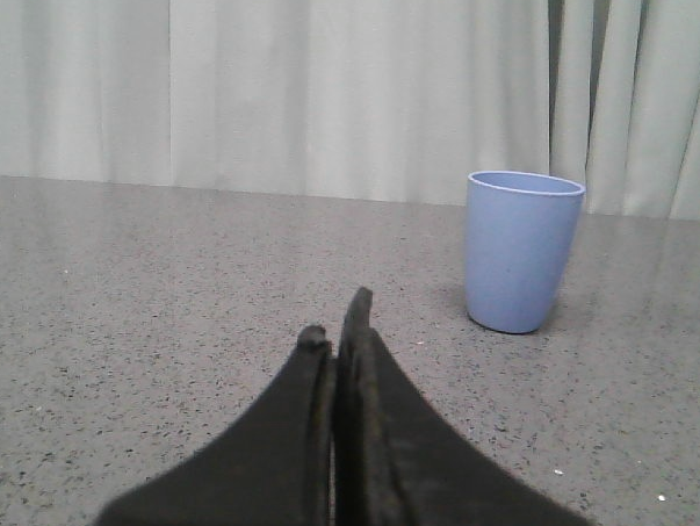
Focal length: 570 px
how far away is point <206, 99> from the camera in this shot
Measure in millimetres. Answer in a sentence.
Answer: The z-distance from the camera to point <206, 99> is 738 mm.
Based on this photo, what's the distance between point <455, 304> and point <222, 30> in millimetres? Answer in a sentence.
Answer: The straight-line distance between point <455, 304> and point <222, 30> is 481 mm.
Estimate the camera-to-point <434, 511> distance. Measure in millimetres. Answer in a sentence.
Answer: From where the picture was taken, point <434, 511> is about 62 mm away.
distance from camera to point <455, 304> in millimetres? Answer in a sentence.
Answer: In this image, the depth of point <455, 304> is roughly 458 mm.
